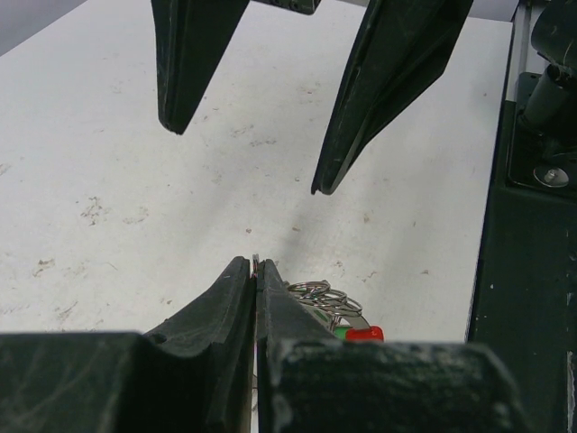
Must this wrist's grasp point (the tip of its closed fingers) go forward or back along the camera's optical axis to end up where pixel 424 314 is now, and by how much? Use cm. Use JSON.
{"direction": "forward", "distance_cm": 15.6}

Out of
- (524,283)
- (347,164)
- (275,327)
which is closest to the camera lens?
(275,327)

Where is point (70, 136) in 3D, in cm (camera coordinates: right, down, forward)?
(-26.0, -9.5, 45.1)

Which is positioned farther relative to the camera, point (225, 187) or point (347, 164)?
point (225, 187)

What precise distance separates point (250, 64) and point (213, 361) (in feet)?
1.741

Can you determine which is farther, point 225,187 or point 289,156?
point 289,156

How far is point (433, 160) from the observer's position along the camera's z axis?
41.1 cm

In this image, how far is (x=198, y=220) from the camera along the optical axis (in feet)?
1.203

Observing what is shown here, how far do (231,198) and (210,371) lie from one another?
0.330 m

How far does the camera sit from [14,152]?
1.433 feet

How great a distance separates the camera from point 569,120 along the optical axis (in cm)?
38.7

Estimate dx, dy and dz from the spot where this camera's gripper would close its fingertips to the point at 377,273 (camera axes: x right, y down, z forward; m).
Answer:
(0.086, 0.029, 0.180)

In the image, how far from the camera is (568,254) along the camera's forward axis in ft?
1.096

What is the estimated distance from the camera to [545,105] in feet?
1.289

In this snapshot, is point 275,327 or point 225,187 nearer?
point 275,327

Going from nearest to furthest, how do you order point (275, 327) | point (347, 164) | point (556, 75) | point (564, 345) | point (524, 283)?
point (275, 327)
point (347, 164)
point (564, 345)
point (524, 283)
point (556, 75)

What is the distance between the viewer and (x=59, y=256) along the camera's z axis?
0.344m

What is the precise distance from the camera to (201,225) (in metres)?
0.364

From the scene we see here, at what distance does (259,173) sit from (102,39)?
1.329 feet

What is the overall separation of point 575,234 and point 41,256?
47.6 centimetres

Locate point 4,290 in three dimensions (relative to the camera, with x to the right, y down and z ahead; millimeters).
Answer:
(-248, 64, 323)

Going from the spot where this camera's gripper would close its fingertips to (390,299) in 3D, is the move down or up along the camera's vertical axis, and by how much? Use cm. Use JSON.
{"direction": "down", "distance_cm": 4.7}

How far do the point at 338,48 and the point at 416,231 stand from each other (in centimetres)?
32.4

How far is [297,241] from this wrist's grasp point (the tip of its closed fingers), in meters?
0.202

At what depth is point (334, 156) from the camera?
0.475 ft

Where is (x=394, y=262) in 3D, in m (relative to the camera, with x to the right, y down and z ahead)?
(0.089, 0.039, 0.335)

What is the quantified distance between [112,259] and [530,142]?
42.8 cm
